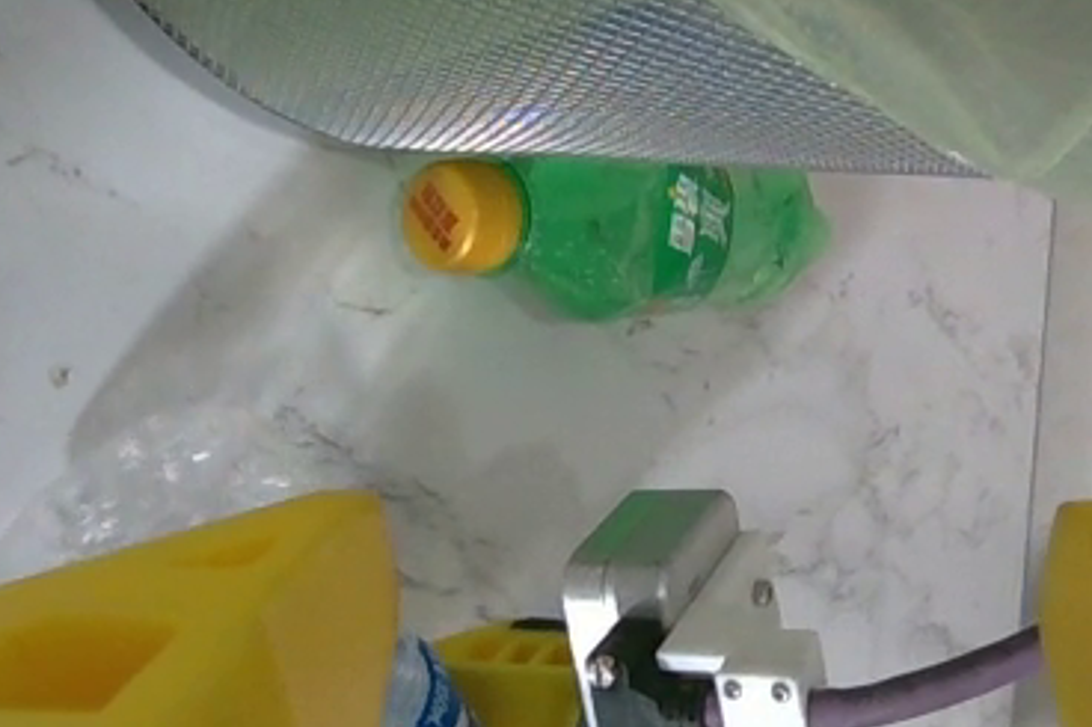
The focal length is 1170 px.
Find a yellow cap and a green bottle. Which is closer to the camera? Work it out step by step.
Yellow cap: at (464, 215), depth ≈ 29.5 cm
Green bottle: at (615, 241), depth ≈ 32.8 cm
Compare the depths: 29.5 < 32.8
Closer to the camera: yellow cap
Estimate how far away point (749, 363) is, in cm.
47.2
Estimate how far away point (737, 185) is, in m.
0.36
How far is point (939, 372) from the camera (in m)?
0.63
